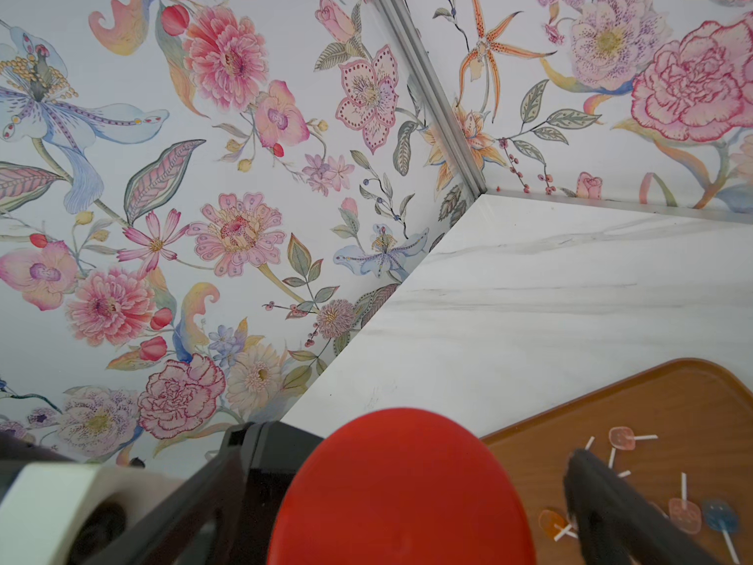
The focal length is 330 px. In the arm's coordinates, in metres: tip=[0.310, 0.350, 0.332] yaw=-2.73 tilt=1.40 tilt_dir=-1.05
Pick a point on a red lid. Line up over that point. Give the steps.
Red lid: at (403, 515)
Going straight down, the gripper lands at: (406, 474)
Gap right in the picture ≈ 0.005 m
Gap up in the picture ≈ -0.014 m
Picture right, in the arm's axes = (cos(yaw), sin(yaw)) = (cos(-2.73), sin(-2.73)) = (-0.916, -0.400)
Picture up, in the arm's axes = (-sin(yaw), cos(yaw)) = (0.400, -0.916)
Move = gap right × picture right + gap up × picture up = 0.005 × (-0.916, -0.400) + (-0.014) × (0.400, -0.916) = (-0.010, 0.011) m
New position = tip + move = (0.310, 0.350) + (-0.010, 0.011) = (0.300, 0.361) m
Length of the move = √((-0.010)² + 0.011²) = 0.015 m
Already lined up (within 0.02 m)? 0.015 < 0.02, so yes
